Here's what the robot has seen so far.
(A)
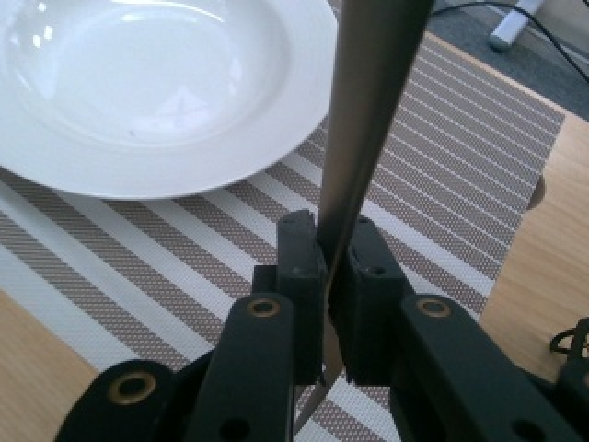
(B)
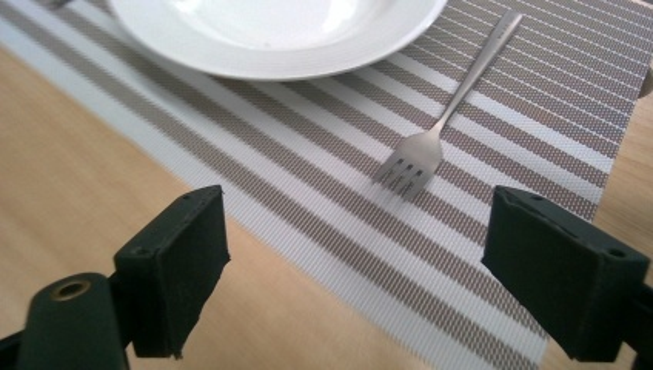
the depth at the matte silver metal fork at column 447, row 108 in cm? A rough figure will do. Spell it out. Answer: twenty centimetres
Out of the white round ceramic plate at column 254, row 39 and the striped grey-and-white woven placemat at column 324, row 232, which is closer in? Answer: the striped grey-and-white woven placemat
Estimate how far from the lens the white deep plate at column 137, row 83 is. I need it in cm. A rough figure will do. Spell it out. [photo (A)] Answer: twenty-three centimetres
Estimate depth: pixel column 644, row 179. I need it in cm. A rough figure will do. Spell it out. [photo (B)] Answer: eighteen centimetres
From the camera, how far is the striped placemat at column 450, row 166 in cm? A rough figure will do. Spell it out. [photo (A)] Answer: twenty-five centimetres
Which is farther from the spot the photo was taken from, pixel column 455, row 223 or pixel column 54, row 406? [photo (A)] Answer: pixel column 455, row 223
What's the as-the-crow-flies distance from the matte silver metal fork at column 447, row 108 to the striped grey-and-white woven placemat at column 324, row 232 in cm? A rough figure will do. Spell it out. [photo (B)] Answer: eleven centimetres
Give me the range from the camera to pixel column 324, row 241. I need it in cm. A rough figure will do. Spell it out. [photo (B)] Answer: sixteen centimetres
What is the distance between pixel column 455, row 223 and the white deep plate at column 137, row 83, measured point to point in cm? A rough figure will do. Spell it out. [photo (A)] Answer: twenty centimetres
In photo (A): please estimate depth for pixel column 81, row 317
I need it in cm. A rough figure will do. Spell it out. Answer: eighteen centimetres
